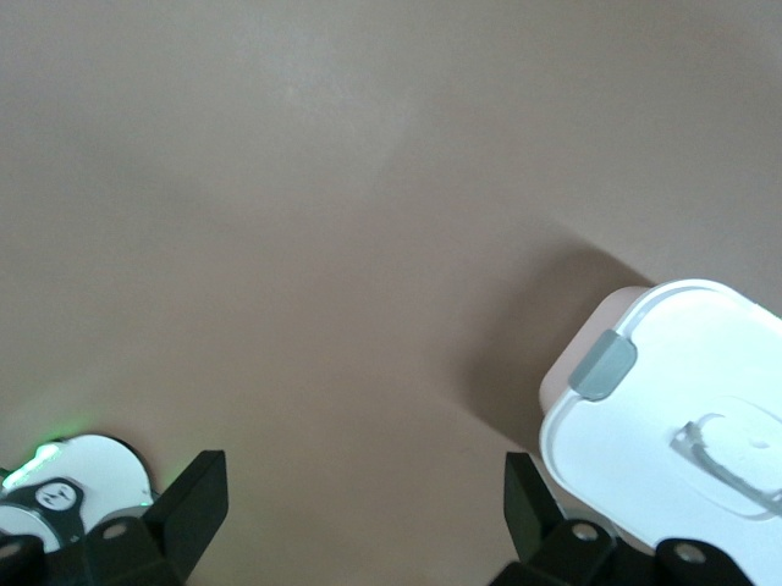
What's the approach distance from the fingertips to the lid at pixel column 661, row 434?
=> ~26.6 centimetres.
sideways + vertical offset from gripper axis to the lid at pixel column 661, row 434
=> 25.8 centimetres to the right, 8.8 centimetres down.
